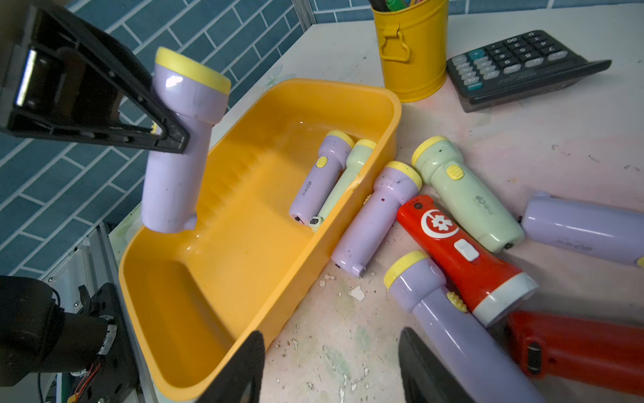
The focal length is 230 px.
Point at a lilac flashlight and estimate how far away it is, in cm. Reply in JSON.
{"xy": [177, 168], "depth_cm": 16.5}
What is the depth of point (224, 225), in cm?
35.9
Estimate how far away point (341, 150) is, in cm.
29.1
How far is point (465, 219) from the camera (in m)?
0.21
